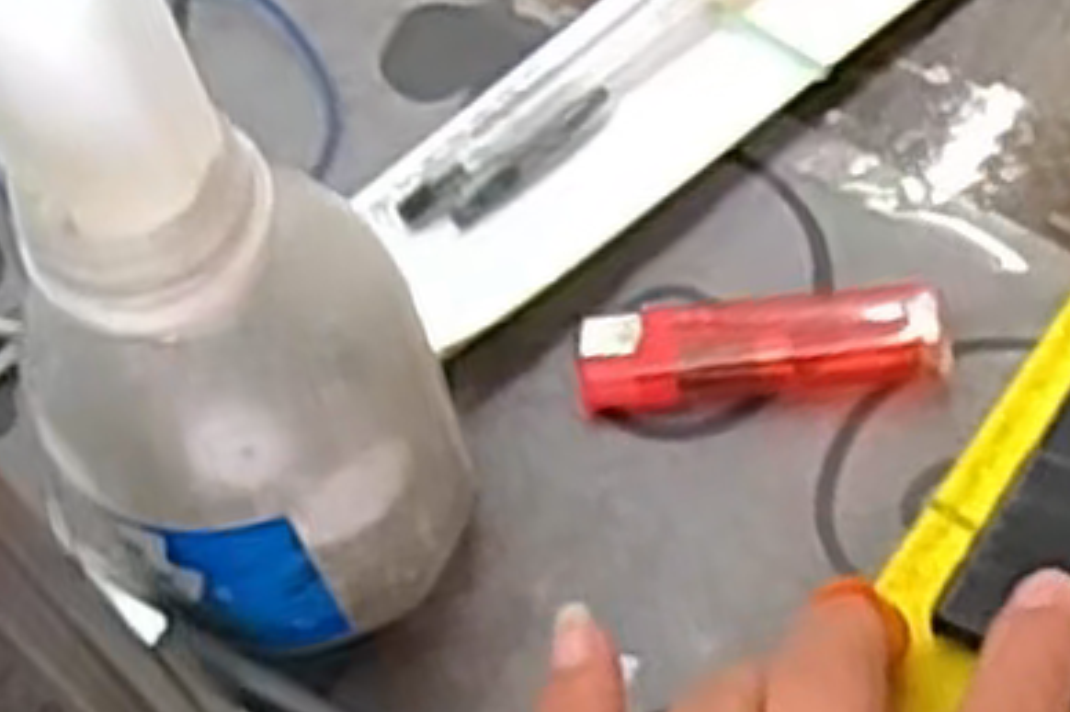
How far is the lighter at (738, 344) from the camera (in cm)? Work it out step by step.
Endpoints: (575, 372), (945, 330)
Actual span ~ 8.0 cm
Span in the image = sqrt((945 - 575)**2 + (372 - 330)**2) = 372 px
Focal length ~ 2040 px
Distance = focal length * actual span / span in the image = 2040 * 8.0 / 372 = 43.9 cm
